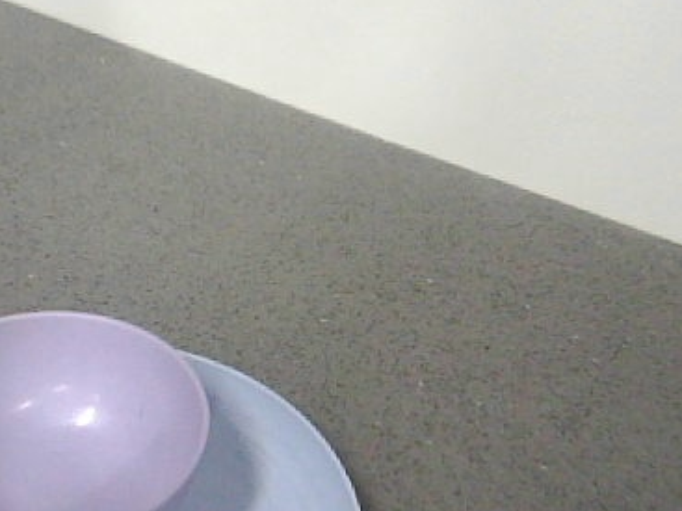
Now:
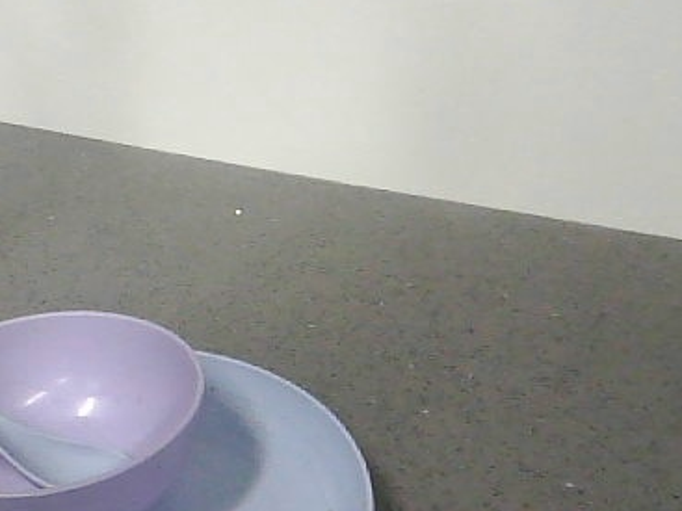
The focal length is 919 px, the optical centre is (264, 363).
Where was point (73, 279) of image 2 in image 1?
[81, 228]
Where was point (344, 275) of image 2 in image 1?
[364, 259]
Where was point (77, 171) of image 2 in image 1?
[94, 86]
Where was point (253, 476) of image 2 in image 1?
[247, 506]
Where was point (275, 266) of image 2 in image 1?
[294, 239]
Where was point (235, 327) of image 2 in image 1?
[244, 312]
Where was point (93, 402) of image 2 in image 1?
[92, 404]
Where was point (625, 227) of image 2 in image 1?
[661, 234]
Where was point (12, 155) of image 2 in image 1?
[26, 54]
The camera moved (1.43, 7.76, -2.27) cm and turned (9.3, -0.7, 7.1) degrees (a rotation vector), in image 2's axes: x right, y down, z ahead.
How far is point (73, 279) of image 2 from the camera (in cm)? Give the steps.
Same point in image 1: (81, 228)
Lens distortion: small
Corrected for the turn = (81, 228) rotated by (-9.3, 0.7, -7.1) degrees = (88, 401)
Disparity in y = 401 - 279 = 122 px
Pixels from centre = 401 - 363 = 38 px
Depth = (focal length × move down - pixels from centre × move ahead) / disparity = (919 × 7.76 - 38 × (-2.27)) / 122 = (7131.44 - (-86.26)) / 122 = 7217.7 / 122 = 59.2 cm
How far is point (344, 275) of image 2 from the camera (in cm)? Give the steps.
Same point in image 1: (364, 259)
Lens distortion: small
Corrected for the turn = (364, 259) rotated by (-9.3, 0.7, -7.1) degrees = (370, 396)
Disparity in y = 396 - 275 = 121 px
Pixels from centre = 396 - 363 = 33 px
Depth = (focal length × move down - pixels from centre × move ahead) / disparity = (919 × 7.76 - 33 × (-2.27)) / 121 = (7131.44 - (-74.91)) / 121 = 7206.35 / 121 = 59.6 cm
